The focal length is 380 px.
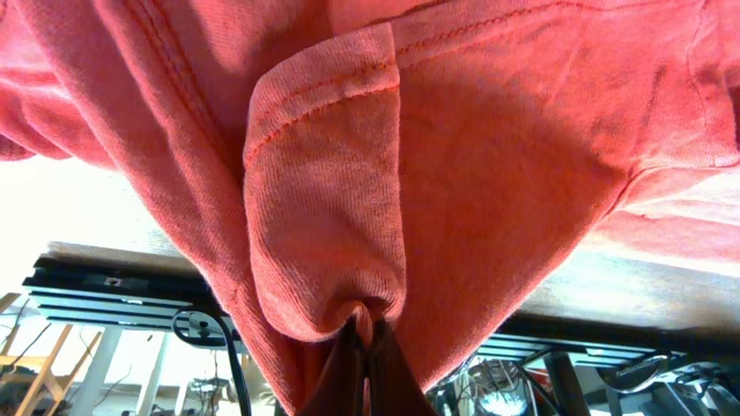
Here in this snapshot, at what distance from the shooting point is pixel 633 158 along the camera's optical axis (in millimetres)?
181

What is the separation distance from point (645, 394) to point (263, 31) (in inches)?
22.48

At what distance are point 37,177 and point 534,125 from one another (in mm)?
247

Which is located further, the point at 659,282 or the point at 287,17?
the point at 659,282

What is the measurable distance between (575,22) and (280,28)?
11.2cm

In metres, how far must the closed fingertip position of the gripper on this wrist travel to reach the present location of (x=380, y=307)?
0.02

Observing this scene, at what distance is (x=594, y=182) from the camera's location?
182 mm

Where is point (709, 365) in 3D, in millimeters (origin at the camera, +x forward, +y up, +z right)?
(402, -170, 365)

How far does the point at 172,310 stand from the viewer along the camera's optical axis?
266mm

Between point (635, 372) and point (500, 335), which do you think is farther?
point (635, 372)

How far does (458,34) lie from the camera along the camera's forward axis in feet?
0.46

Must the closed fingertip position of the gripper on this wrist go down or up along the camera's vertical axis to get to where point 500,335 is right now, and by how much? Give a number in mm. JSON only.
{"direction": "down", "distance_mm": 82}

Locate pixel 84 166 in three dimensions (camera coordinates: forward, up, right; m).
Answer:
(0.186, 0.021, -0.144)

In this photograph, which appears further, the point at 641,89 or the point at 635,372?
the point at 635,372

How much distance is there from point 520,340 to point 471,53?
292mm

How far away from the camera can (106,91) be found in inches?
4.85

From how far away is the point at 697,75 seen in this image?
0.16 m

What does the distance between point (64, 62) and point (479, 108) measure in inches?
5.88

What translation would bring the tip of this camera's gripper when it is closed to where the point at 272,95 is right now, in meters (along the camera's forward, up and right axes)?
(0.030, 0.072, -0.032)

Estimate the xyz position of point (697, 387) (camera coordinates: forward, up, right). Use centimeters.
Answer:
(43.2, -20.8, 37.8)

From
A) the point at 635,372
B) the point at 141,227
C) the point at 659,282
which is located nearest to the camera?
the point at 141,227

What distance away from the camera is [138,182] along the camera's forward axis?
13.0 cm

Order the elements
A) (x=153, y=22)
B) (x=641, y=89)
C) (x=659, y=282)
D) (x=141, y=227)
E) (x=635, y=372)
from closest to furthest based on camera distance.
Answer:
(x=153, y=22) < (x=641, y=89) < (x=141, y=227) < (x=659, y=282) < (x=635, y=372)

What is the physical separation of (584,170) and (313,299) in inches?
5.80

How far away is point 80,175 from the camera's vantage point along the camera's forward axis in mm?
190

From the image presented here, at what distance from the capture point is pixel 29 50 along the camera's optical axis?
128 mm

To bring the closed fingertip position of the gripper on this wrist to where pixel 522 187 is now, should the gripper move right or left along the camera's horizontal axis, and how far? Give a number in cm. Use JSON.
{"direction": "right", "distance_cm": 7.1}
